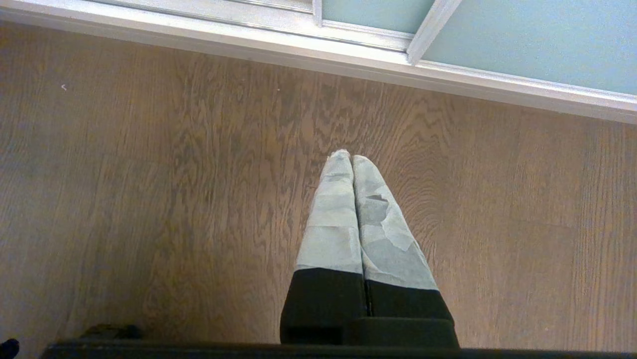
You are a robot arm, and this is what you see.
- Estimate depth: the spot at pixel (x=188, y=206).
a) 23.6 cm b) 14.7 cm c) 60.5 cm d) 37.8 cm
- c)
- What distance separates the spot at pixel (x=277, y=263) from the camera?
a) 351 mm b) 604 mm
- b)
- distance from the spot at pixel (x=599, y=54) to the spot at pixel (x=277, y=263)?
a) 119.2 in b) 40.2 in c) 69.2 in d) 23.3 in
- d)
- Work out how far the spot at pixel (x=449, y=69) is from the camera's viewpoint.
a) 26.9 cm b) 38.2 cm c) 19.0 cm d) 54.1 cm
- d)
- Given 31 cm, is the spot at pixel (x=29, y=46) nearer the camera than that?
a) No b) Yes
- a)
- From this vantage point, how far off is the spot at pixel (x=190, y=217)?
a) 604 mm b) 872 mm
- a)
